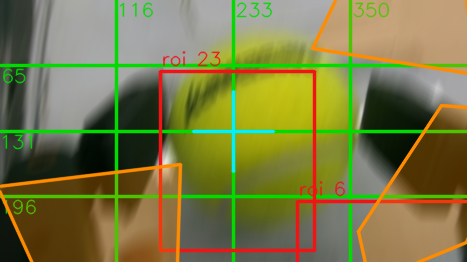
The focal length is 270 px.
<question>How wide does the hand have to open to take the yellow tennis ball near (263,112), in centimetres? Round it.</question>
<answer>5cm</answer>
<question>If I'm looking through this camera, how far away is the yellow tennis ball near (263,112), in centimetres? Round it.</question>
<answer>7cm</answer>
